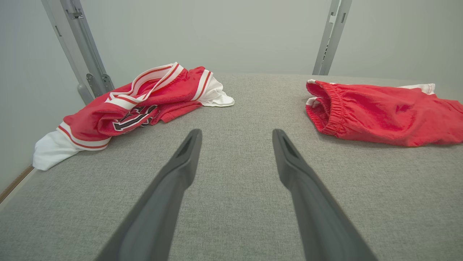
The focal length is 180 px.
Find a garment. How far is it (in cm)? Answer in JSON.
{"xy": [169, 91], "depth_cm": 30.7}
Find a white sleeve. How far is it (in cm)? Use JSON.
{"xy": [55, 149], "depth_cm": 24.3}
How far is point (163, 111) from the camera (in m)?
0.297
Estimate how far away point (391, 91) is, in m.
0.311
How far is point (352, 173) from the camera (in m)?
0.220
